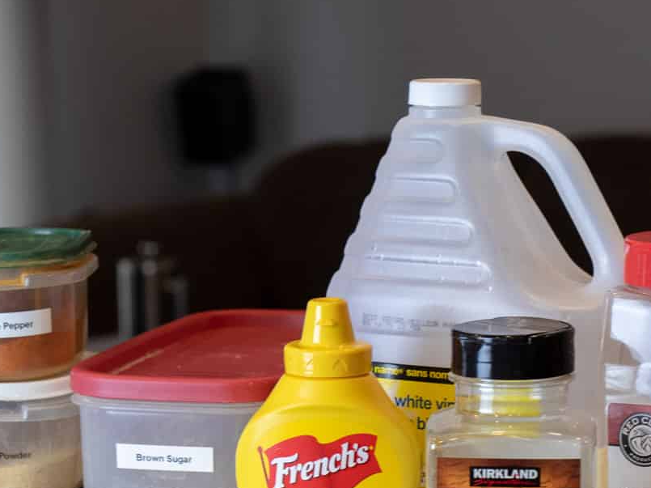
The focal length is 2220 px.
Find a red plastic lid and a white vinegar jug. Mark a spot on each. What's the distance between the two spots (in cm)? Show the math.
Red plastic lid: at (194, 359), depth ≈ 115.0 cm
White vinegar jug: at (468, 249), depth ≈ 108.5 cm
Difference in the image plane ≈ 14.5 cm
Depth difference = 115.0 − 108.5 = 6.5 cm
Distance = √(difference in the image plane² + depth difference²) = √(14.5² + 6.5²) = 15.9 cm
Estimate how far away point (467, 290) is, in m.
1.08
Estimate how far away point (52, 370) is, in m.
1.14
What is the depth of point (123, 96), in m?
1.40
